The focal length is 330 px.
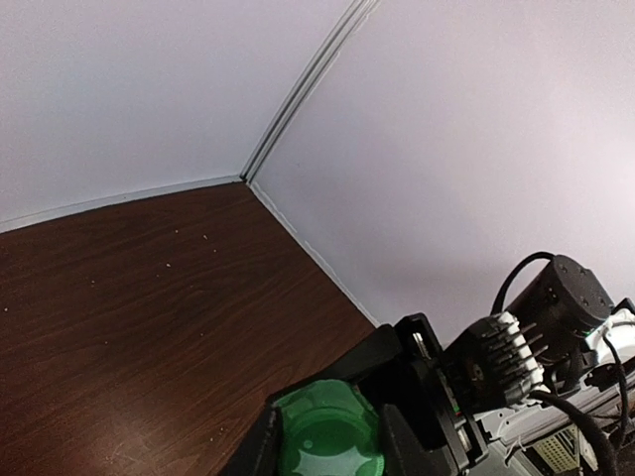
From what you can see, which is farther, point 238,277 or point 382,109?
point 382,109

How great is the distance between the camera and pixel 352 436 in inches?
3.14

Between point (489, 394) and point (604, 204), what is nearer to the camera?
point (489, 394)

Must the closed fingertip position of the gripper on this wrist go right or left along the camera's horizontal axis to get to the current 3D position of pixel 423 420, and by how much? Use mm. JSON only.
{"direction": "right", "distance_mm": 52}

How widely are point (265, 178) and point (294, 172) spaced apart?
94 mm

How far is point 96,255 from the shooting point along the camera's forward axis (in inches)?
17.47

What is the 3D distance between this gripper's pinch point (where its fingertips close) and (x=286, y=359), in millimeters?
472

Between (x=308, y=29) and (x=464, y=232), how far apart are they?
21.08 inches

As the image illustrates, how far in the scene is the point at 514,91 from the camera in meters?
0.527

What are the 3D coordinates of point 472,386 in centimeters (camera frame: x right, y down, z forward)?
(6.3, 6.0, 12.7)

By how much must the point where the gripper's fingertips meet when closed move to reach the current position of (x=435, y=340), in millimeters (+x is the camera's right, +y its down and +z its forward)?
(64, 3, 96)

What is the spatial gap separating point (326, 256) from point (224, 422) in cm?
49.6

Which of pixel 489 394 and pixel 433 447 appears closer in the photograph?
pixel 489 394

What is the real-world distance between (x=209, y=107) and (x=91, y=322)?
44.0 cm

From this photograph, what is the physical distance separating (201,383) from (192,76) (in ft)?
1.617

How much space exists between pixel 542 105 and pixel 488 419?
1.885ft

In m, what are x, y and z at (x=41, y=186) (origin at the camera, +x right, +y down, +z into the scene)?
(-0.450, -0.097, 0.389)

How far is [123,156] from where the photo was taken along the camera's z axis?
0.499m

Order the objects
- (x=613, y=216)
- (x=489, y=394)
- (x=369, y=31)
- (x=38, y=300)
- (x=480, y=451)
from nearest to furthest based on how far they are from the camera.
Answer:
(x=489, y=394) < (x=480, y=451) < (x=38, y=300) < (x=613, y=216) < (x=369, y=31)

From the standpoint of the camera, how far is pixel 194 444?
35.5 centimetres

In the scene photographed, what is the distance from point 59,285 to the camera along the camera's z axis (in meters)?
0.371

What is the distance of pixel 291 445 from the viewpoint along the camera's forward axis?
8.0 centimetres

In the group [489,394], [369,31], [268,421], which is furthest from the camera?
[369,31]

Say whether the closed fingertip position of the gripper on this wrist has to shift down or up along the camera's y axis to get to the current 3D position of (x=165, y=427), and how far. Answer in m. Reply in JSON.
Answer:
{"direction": "down", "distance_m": 0.175}

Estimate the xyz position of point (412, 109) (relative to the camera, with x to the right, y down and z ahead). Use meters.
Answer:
(0.178, -0.288, 0.639)

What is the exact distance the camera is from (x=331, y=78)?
70.7cm

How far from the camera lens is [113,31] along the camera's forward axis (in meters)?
0.318
